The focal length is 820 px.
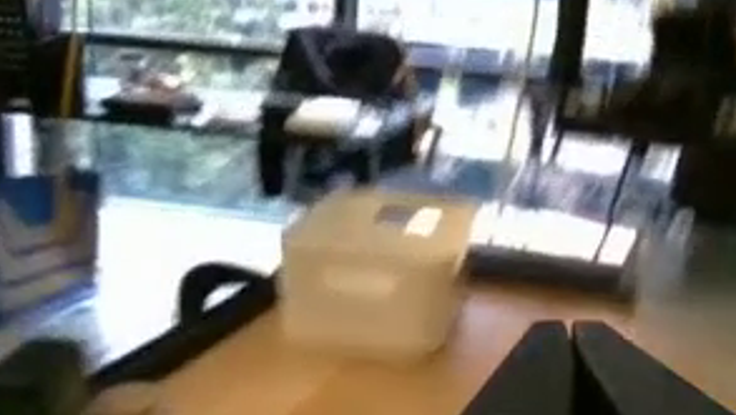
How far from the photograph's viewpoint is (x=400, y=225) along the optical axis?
74.0 centimetres

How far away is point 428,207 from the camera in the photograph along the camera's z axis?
77.8 centimetres

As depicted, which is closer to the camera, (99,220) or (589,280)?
(589,280)

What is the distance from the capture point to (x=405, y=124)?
8.174 ft

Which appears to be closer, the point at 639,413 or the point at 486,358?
the point at 639,413

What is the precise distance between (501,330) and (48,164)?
2454 mm

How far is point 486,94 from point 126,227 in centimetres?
165.9

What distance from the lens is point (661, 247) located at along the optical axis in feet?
2.394

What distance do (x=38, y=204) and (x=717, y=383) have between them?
2.568 metres

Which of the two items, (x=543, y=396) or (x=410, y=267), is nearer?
(x=543, y=396)

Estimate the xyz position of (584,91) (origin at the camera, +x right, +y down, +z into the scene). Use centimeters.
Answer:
(16.6, -8.8, 61.0)

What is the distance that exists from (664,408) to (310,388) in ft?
1.624

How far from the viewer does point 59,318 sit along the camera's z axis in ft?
9.055

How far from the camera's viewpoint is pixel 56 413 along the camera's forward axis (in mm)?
400

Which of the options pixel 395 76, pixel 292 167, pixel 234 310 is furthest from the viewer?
pixel 395 76

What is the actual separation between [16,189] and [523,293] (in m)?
2.315

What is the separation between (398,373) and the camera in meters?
0.576

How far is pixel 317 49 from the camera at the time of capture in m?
3.002

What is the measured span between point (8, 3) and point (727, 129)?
2.151 meters

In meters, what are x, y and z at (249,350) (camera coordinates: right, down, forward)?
(-0.084, 0.105, 0.612)

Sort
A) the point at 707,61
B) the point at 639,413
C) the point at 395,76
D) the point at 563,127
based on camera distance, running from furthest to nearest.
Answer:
the point at 395,76 → the point at 563,127 → the point at 707,61 → the point at 639,413

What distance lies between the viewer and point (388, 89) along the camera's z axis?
2979 millimetres

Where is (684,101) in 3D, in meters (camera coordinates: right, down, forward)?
(0.223, -0.074, 0.550)
